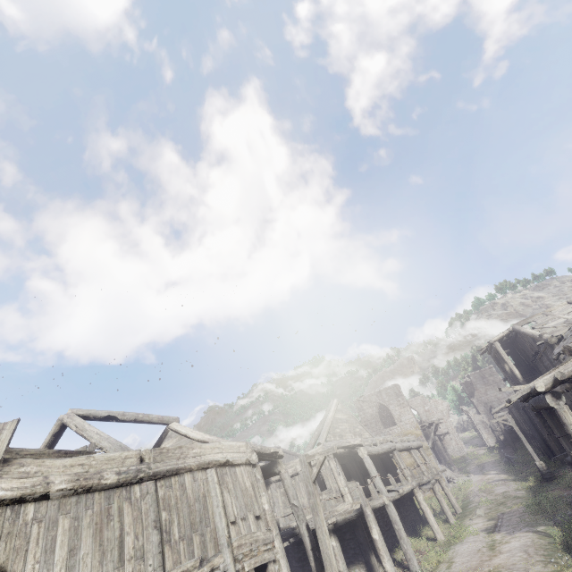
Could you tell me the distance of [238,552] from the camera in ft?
28.9

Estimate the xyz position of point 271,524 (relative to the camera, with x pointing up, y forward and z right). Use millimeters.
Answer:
(-8647, 10383, -535)

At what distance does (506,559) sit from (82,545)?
44.3ft

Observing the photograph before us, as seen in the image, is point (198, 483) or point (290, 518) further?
point (290, 518)

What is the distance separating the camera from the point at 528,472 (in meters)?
25.9

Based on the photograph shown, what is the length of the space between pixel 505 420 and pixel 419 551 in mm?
43756

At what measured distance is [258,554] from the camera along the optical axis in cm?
936

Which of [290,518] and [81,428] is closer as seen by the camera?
[81,428]

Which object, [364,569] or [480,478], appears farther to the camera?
[480,478]

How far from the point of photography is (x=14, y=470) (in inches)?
239

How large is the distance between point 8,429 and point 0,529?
1.86 m

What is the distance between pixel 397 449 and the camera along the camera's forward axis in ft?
63.5

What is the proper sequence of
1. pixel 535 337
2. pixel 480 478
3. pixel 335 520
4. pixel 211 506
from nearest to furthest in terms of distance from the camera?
pixel 211 506, pixel 335 520, pixel 535 337, pixel 480 478

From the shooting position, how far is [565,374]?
10.1 metres

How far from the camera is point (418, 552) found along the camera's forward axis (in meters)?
14.9

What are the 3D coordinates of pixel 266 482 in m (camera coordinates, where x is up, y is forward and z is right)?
(-12.67, 18.47, -1.24)

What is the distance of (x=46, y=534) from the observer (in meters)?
5.88

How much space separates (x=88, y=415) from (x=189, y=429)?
430cm

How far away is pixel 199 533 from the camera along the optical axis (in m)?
8.30

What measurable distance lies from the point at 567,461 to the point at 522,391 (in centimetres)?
453

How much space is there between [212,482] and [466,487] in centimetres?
2935

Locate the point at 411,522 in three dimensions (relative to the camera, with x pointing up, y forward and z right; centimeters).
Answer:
(-1563, 1891, 830)

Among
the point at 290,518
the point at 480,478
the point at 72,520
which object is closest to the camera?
the point at 72,520
